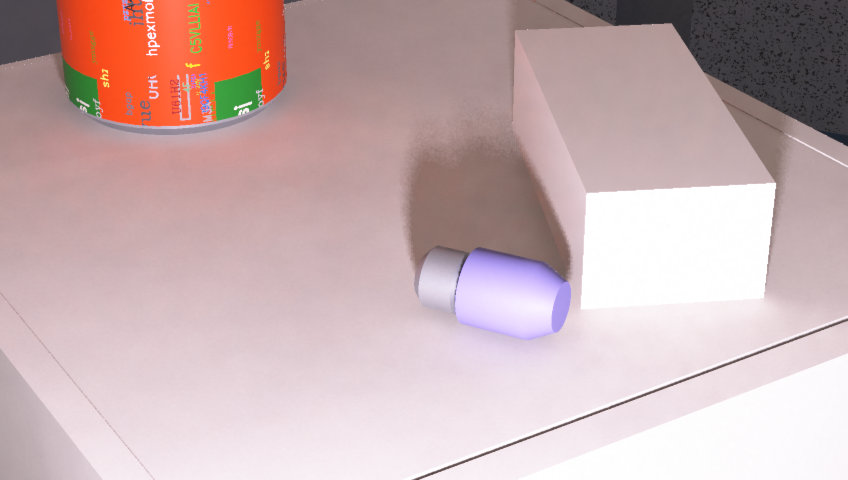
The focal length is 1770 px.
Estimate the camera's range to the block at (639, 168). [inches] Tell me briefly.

Estimated at 18.6in.

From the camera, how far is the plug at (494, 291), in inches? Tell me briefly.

Depth: 17.8in.

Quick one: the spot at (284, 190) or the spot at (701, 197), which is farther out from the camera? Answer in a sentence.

It would be the spot at (284, 190).

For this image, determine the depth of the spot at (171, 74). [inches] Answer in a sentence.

It's roughly 21.9in from the lens.

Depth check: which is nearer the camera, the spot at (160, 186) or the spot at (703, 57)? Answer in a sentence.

The nearer one is the spot at (160, 186).

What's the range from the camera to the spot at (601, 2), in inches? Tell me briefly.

Around 168.6in.

